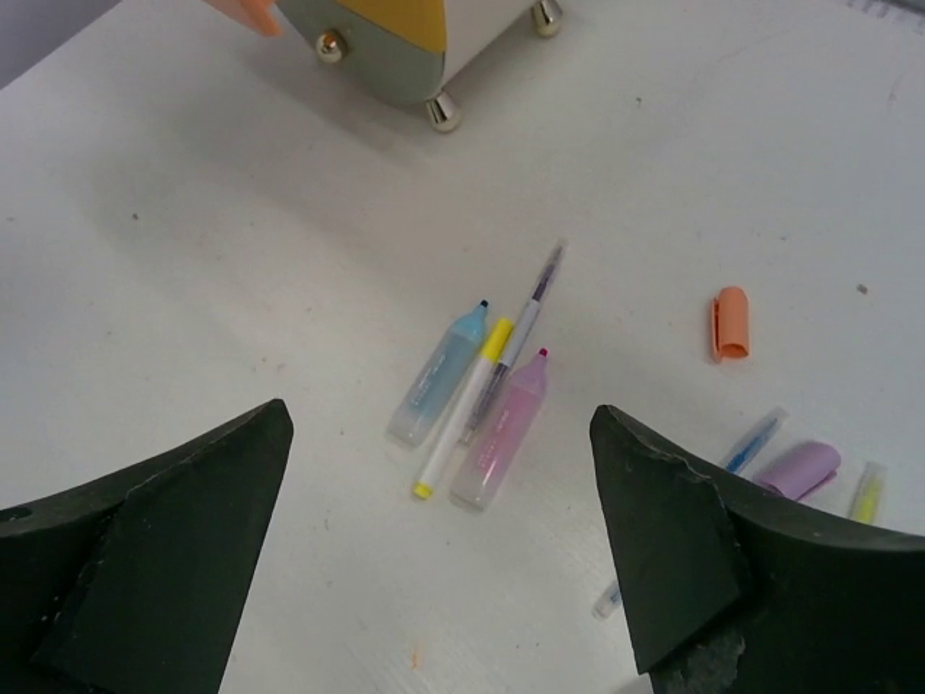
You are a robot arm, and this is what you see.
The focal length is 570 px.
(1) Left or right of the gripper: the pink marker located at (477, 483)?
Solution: My answer: right.
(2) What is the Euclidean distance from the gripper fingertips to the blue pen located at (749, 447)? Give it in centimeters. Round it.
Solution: Approximately 24 cm.
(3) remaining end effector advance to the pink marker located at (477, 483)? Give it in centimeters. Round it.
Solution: Close to 7 cm.
